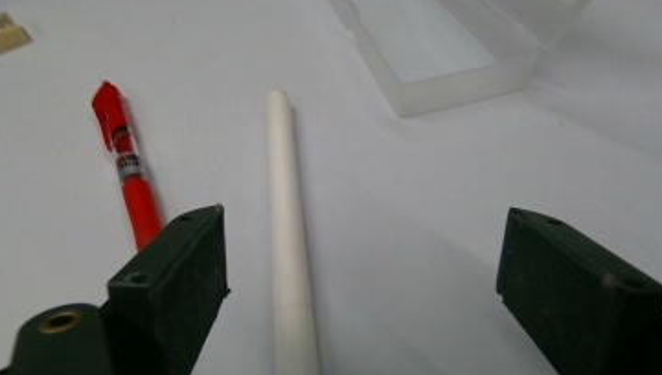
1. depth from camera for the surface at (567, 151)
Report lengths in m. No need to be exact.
0.17 meters
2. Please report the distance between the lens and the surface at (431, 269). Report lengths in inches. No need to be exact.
6 inches
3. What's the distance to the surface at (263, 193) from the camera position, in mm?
174 millimeters
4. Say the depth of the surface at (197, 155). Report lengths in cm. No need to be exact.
19 centimeters
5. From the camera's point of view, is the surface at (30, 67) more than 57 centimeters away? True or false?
false
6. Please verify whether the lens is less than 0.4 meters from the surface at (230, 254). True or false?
true
